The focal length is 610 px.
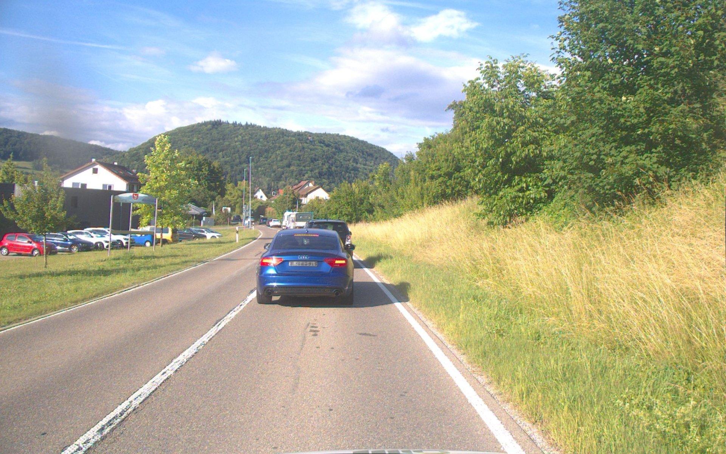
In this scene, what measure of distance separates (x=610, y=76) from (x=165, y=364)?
13091 mm

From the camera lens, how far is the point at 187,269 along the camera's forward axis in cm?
1992

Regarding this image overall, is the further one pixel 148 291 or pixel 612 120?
pixel 612 120

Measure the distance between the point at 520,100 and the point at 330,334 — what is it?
16.1 meters

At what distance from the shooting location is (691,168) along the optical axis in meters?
14.5

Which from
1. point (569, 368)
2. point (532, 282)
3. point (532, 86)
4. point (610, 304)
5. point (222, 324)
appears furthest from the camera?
point (532, 86)

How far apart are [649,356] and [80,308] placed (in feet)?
30.0

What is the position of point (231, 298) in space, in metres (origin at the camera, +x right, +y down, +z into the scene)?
(-2.75, 1.43, 12.22)

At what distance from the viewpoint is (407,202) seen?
145 ft

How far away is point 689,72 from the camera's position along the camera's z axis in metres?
15.2

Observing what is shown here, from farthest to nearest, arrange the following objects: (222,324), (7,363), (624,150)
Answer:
(624,150) → (222,324) → (7,363)

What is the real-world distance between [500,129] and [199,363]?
654 inches

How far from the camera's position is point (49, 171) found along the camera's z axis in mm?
26159

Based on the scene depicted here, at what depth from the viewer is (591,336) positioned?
277 inches

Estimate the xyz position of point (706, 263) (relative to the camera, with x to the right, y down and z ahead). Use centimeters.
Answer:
(394, 44, 712)

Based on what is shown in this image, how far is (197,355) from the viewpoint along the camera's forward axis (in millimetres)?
6966

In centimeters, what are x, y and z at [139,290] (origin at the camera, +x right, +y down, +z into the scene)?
(-505, 141, 1345)

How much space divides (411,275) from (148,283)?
677cm

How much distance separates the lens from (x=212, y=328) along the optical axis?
28.6 ft

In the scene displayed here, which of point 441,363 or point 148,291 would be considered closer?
point 441,363

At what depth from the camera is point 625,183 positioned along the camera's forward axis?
47.1 feet

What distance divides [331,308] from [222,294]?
10.3 ft

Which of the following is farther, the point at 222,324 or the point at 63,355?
the point at 222,324
